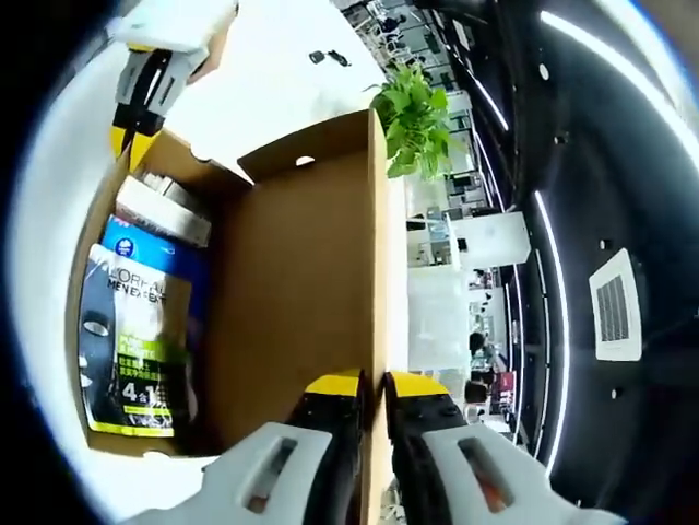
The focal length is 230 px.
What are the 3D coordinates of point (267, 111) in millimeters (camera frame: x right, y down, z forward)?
(-195, -309, 349)

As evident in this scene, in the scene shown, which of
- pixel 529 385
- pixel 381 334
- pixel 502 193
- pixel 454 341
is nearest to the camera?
pixel 381 334

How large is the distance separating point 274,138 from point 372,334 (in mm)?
425

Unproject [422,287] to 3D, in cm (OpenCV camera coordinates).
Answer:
(25.6, 9.1, 102.0)

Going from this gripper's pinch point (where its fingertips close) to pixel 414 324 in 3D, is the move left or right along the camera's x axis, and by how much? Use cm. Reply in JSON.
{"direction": "right", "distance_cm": 20.2}

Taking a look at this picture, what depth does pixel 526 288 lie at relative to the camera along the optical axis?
4.314m

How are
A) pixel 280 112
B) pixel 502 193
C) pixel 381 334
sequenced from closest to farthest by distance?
pixel 381 334
pixel 280 112
pixel 502 193

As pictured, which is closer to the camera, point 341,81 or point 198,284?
point 198,284

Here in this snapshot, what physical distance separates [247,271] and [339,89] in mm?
772

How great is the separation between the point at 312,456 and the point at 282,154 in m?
0.239

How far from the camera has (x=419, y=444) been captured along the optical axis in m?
0.054

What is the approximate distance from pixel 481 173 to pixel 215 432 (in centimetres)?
622.9

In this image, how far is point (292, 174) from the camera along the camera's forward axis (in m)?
0.212

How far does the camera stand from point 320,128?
17.8 centimetres

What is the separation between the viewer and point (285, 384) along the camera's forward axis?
0.501ft

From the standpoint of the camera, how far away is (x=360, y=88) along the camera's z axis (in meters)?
0.820

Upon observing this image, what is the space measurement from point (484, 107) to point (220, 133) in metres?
6.313

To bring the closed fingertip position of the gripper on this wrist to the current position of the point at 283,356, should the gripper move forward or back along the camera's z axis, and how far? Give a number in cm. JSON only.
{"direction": "forward", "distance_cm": 3.2}

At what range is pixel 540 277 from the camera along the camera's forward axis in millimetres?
3775

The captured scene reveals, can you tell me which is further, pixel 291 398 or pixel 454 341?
pixel 454 341

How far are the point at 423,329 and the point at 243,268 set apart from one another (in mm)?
888

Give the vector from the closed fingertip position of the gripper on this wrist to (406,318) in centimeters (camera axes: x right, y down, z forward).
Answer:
(15.9, 15.8, 79.8)

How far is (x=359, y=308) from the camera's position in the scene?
152 mm

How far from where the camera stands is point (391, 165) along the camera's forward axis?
59.7 cm

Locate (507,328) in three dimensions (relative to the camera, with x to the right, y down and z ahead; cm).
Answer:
(322.2, 140.2, 440.5)

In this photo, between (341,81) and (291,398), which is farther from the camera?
(341,81)

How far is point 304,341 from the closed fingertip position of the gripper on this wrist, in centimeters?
6.4
